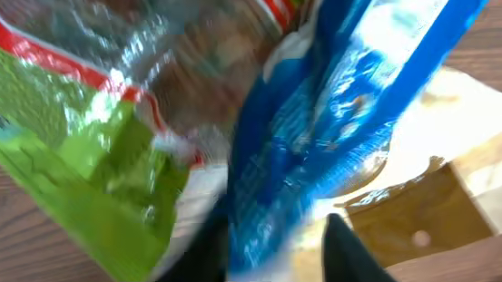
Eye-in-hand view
How far should I advance the hand so its fingertips are level with the blue packet located at x=350, y=67? Answer in a sentence. Along the tool axis, the blue packet located at x=350, y=67 sits beyond the tool tip by 0.3 inches.
From the fingertips, how far forward (along the gripper axis) is the food packet located at x=129, y=43? Answer in a sentence. The along-axis distance from the fingertips to the food packet located at x=129, y=43 works out to 3.4 inches.
Where does the blue packet located at x=350, y=67 lie vertically with respect to the gripper's line of approach, according to the wrist camera? Answer in a sentence. For the arm to point straight at the blue packet located at x=350, y=67, its up/down shift in the gripper's own frame is 2.0 inches up.
Going by the picture from the wrist, should the gripper shift up or shift down to point at the food packet located at x=129, y=43? Answer in a sentence. In the camera picture, the jaws need to travel toward the food packet located at x=129, y=43 by going up.
What is the lateral distance, with direction, from the gripper tips to the blue packet located at x=350, y=67? Answer in a sentence. Measured left/right from the fingertips, the blue packet located at x=350, y=67 sits 0.9 inches to the right.
How far across, left or right, is the food packet located at x=129, y=43 from the jaws? Answer in a sentence. The side-to-side move that centers the gripper on the food packet located at x=129, y=43 is 2.9 inches to the left.
